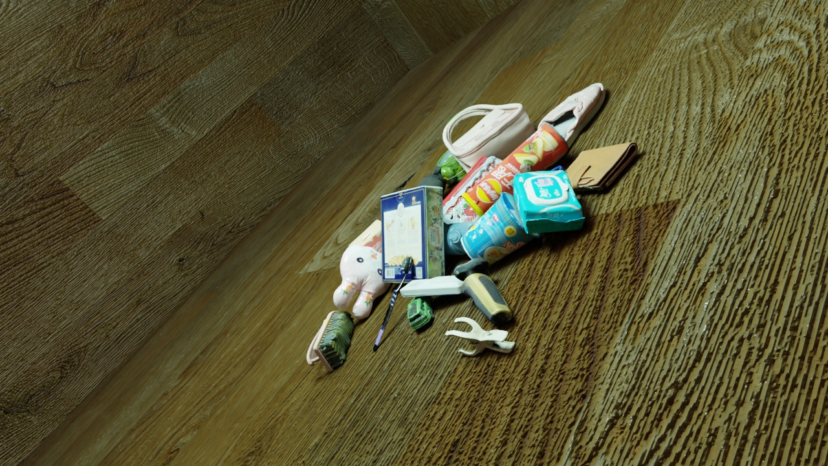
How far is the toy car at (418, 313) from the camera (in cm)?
104.8
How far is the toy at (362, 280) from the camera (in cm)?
123.7
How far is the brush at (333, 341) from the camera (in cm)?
117.7
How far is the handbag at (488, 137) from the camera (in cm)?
142.7
